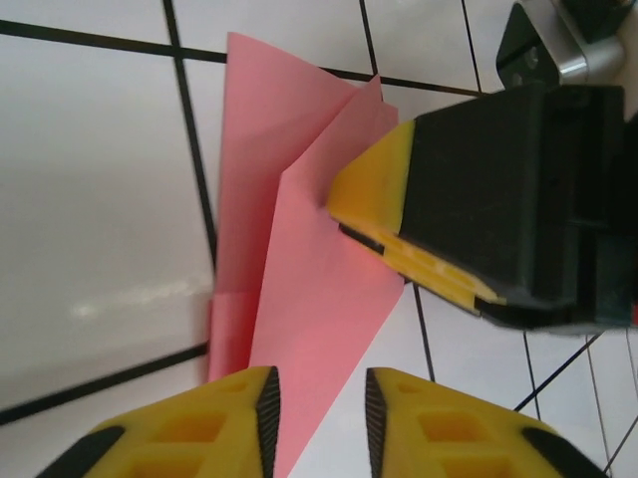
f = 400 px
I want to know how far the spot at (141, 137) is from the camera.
123 millimeters

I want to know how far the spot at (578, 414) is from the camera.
299 millimeters

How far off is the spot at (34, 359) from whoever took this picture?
101 millimeters

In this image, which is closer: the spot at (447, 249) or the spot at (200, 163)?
the spot at (447, 249)

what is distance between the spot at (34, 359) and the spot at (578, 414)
353 millimeters

